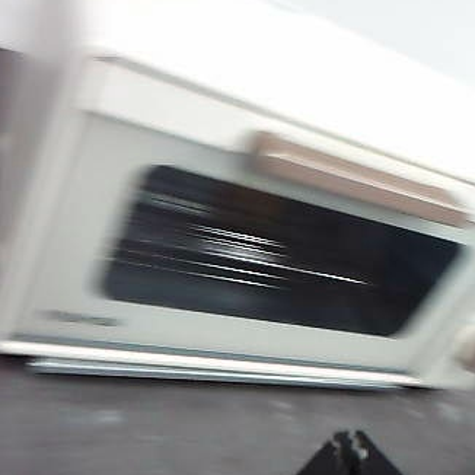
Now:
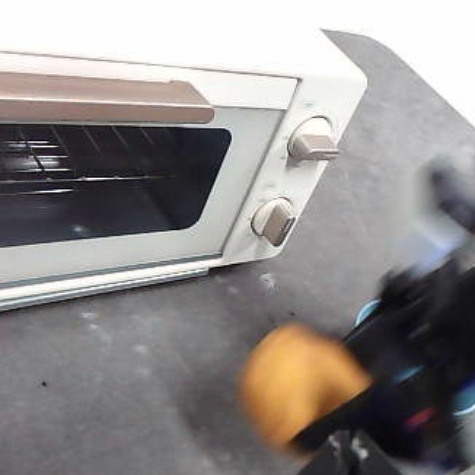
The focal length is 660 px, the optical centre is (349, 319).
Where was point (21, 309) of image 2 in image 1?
[228, 383]
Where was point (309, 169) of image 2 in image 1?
out of view
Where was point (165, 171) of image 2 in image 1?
[395, 274]
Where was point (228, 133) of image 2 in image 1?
[457, 248]
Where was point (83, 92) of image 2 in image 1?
[366, 177]
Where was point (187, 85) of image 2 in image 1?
[447, 192]
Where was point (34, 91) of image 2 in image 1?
[328, 167]
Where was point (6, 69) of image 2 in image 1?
[307, 145]
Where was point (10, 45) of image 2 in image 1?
[319, 125]
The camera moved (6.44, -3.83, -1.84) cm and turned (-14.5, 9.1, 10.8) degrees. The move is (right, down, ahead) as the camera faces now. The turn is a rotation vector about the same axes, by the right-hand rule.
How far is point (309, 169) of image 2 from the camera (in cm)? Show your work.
In image 1: out of view, so can't triangulate
Estimated depth ≈ 49.9 cm
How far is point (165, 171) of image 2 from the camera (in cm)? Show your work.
In image 1: (395, 274)
Lens distortion: small
With the camera's turn undone = (395, 274) rotated by (14.5, -9.1, -10.8) degrees = (263, 102)
Shift in x = 263 - 165 = 98 px
Pixels from centre = 263 - 349 = -86 px
Depth = (focal length * move right - pixels from centre * move ahead) / shift = (660 * 6.44 - (-86) * (-1.84)) / 98 = (4250.4 - 158.24) / 98 = 4092.16 / 98 = 41.8 cm
